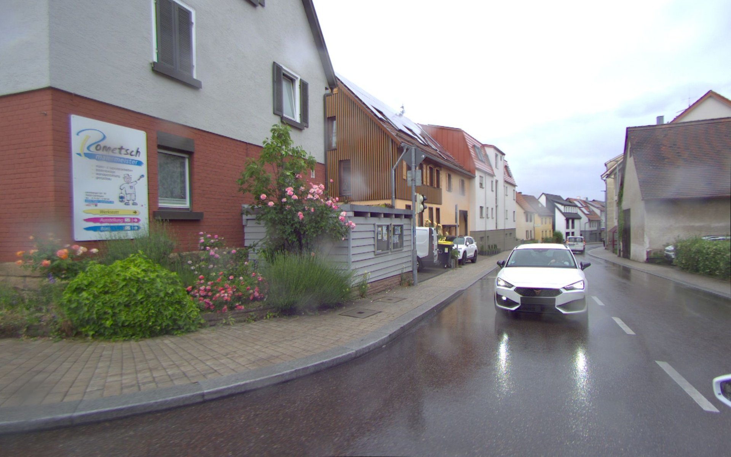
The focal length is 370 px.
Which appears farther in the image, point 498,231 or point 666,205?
point 498,231

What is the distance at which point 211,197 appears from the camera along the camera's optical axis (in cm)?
884

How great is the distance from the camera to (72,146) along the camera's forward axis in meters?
6.17

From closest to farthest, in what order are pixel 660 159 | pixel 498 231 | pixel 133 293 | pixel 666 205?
pixel 133 293 < pixel 666 205 < pixel 660 159 < pixel 498 231

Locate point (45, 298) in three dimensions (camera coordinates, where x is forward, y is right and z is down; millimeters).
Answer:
(5030, -4329, 867)

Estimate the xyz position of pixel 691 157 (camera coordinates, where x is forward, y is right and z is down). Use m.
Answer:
(24.79, 21.36, -4.68)

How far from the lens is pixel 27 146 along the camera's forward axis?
6.02 meters

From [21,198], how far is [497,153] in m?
44.2

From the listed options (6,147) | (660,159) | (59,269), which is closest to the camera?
(59,269)

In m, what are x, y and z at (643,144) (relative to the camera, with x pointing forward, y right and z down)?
(26.74, 19.62, -5.91)

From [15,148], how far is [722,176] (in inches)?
1282

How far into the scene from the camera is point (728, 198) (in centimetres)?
2290

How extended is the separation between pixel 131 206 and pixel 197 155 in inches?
77.6

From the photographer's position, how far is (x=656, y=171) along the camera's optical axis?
82.2ft

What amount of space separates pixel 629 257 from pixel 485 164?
16.6 metres

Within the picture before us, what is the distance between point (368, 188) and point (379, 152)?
6.65 feet

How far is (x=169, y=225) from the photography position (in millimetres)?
7749

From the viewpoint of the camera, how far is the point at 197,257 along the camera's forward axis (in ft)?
27.1

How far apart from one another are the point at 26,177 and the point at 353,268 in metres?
5.83

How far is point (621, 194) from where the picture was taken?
31028 mm

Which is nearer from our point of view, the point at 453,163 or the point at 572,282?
the point at 572,282

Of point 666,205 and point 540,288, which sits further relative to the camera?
point 666,205

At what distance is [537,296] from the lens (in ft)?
24.5
